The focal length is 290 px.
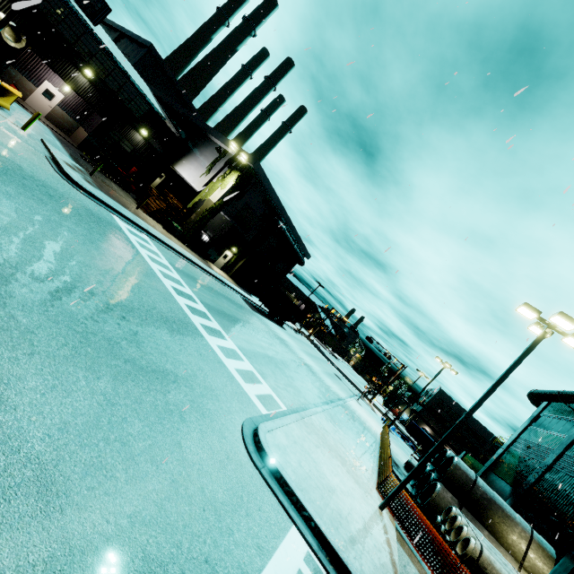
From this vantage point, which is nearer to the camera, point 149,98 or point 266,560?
point 266,560

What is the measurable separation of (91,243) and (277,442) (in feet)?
31.8

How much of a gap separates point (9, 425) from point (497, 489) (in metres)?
34.3

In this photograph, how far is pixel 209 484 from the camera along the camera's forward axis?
18.3ft

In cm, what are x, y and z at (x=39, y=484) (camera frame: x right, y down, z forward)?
(-297, 237, 344)

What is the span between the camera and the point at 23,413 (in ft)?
13.0

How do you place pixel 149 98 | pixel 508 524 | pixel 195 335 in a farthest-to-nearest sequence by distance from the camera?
pixel 149 98 → pixel 508 524 → pixel 195 335

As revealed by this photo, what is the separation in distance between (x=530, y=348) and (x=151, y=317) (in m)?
14.2

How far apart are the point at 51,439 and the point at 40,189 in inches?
441

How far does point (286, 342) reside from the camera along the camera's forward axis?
31.2 m

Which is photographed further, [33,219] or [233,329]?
[233,329]

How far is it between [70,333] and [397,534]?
13.0 m

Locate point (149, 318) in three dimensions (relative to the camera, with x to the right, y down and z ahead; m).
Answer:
(-4.52, 1.04, 9.41)

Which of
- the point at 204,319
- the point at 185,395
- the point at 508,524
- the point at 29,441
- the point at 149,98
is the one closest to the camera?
the point at 29,441

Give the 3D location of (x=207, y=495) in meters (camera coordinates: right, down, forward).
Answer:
(-1.47, 3.87, 5.33)

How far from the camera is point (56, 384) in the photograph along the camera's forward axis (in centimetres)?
472

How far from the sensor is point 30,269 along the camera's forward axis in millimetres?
6652

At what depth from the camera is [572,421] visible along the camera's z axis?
2380 centimetres

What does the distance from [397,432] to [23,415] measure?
49.2m

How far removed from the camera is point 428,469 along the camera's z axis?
1977cm

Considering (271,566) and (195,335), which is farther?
(195,335)

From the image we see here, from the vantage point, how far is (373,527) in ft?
30.2

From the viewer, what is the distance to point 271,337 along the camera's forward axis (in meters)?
25.7
